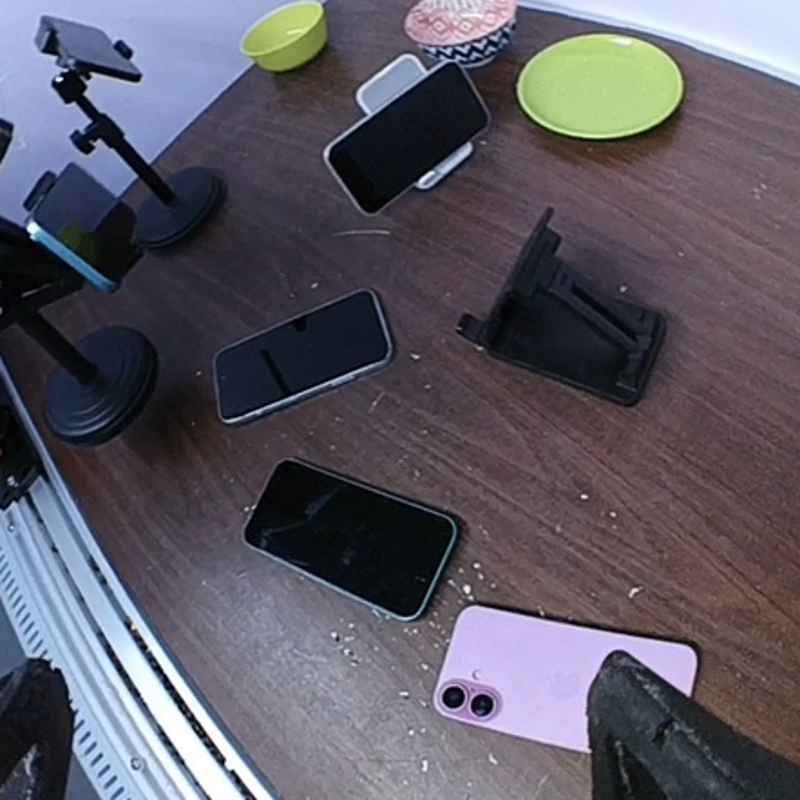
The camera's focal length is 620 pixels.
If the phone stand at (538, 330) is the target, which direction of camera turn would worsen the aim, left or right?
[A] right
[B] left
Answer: [B]
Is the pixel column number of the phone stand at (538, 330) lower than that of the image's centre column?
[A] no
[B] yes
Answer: [A]
